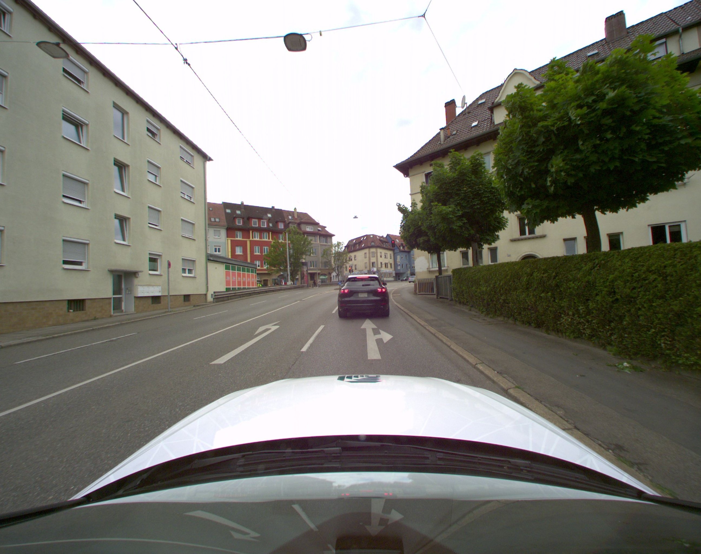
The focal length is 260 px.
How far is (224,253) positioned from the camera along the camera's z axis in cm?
5716

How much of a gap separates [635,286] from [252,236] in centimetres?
6371

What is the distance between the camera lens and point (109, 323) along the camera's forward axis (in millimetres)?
11411

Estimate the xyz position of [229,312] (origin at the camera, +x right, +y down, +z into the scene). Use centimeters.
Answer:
(-664, 192, 1380)

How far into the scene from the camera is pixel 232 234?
192 ft

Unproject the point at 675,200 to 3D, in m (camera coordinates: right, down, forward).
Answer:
(14.48, -3.36, 11.86)

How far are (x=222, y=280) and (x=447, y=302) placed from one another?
20.9 m

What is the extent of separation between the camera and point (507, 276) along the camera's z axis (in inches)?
265

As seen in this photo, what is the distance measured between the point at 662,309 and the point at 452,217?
5.80 m

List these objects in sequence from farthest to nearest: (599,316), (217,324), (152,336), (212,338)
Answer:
1. (217,324)
2. (152,336)
3. (212,338)
4. (599,316)

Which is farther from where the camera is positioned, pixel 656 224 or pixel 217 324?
pixel 656 224

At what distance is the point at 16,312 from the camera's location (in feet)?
32.1

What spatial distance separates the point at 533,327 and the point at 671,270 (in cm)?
318

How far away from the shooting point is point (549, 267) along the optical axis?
5225 mm

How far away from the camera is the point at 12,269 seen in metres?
9.71

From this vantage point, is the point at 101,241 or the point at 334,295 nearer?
the point at 101,241

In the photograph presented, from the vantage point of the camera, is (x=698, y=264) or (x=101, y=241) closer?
(x=698, y=264)

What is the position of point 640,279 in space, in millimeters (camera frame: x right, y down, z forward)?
(3834, 57, 3529)

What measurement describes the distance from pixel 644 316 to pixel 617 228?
1341 centimetres

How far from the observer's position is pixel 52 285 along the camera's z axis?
1095cm

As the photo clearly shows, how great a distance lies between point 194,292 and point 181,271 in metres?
2.06

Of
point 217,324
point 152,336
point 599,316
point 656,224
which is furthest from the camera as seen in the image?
point 656,224

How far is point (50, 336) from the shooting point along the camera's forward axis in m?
9.08
